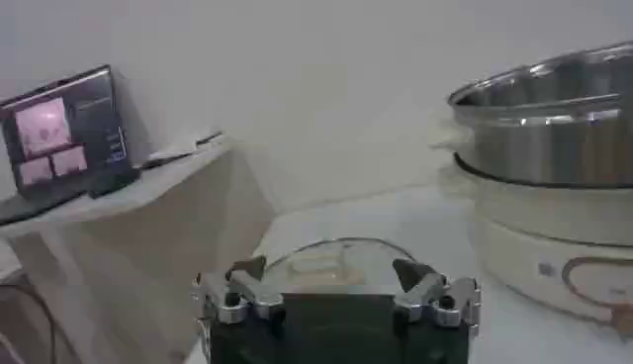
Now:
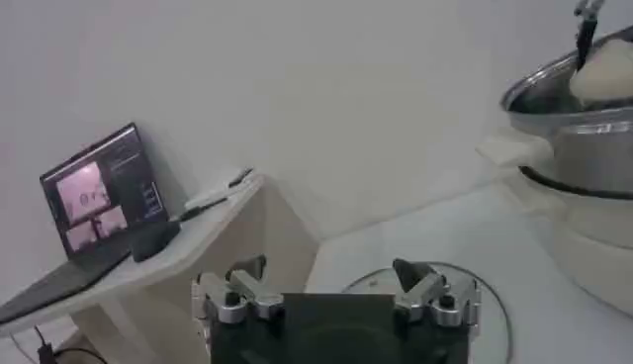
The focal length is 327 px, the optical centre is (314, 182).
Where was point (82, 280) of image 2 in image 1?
[31, 208]
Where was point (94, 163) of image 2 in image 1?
[60, 100]
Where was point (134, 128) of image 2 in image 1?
[108, 70]
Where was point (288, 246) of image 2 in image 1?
[246, 213]
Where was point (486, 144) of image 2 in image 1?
[429, 131]
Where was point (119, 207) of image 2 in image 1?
[80, 148]
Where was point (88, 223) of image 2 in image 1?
[45, 159]
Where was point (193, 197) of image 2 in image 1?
[159, 150]
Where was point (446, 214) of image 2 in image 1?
[396, 201]
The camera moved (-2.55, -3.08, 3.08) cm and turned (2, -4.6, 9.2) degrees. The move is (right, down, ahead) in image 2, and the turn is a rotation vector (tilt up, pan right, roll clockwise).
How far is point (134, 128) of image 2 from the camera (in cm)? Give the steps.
In image 1: (108, 70)
Lens distortion: small
With the camera's turn undone = (108, 70) rotated by (-2, 4.6, -9.2) degrees = (131, 118)
Parallax in y = 118 − 128 = -10 px
Pixels from centre = 118 − 182 = -64 px
Depth = (focal length × move down − pixels from centre × move ahead) / parallax = (327 × (-3.08) − (-64) × 3.08) / (-10) = (-1007.16 − (-197.12)) / (-10) = -810.04 / (-10) = 81.0 cm
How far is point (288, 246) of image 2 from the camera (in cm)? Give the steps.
In image 1: (246, 213)
Lens distortion: small
With the camera's turn undone = (246, 213) rotated by (-2, 4.6, -9.2) degrees = (279, 232)
Parallax in y = 232 − 246 = -14 px
Pixels from centre = 232 − 182 = 50 px
Depth = (focal length × move down − pixels from centre × move ahead) / parallax = (327 × (-3.08) − 50 × 3.08) / (-14) = (-1007.16 − 154) / (-14) = -1161.16 / (-14) = 82.9 cm
